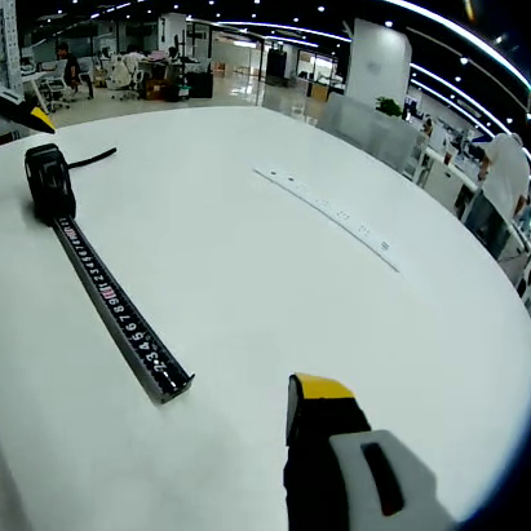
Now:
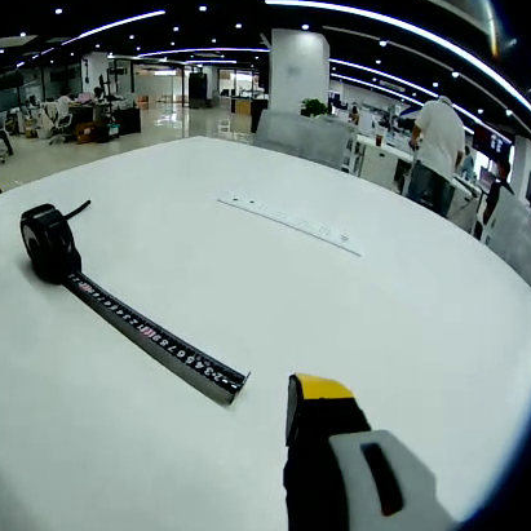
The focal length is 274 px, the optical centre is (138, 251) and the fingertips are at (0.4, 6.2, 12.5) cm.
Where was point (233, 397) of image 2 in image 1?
[168, 396]
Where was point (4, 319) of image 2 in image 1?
out of view
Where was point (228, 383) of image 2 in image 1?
[167, 379]
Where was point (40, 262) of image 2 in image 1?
[37, 201]
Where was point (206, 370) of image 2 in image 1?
[149, 354]
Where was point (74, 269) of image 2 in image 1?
[67, 213]
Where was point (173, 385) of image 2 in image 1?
[118, 362]
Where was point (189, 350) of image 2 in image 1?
[141, 325]
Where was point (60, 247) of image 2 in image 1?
[52, 187]
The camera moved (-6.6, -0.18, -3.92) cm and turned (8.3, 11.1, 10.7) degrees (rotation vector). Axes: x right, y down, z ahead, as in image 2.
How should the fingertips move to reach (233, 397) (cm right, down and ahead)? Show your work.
Same point in image 1: (168, 396)
Lens distortion: too large to triangulate
Estimated depth ≈ 18.7 cm
Right of the camera ≈ 7.6 cm
Down from the camera ≈ 11.6 cm
From the fingertips = (right, down, depth) - fingertips = (7.6, 11.6, 18.7) - (0.4, 6.2, 12.5) = (7.2, 5.4, 6.2) cm
Between the fingers? no
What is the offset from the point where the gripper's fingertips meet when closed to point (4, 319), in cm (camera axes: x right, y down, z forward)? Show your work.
Same point in image 1: out of view, so can't triangulate
Estimated depth ≈ 27.9 cm
Right of the camera ≈ -15.2 cm
Down from the camera ≈ 7.8 cm
From the fingertips = (right, down, depth) - fingertips = (-15.2, 7.8, 27.9) - (0.4, 6.2, 12.5) = (-15.6, 1.6, 15.4) cm
Between the fingers? no
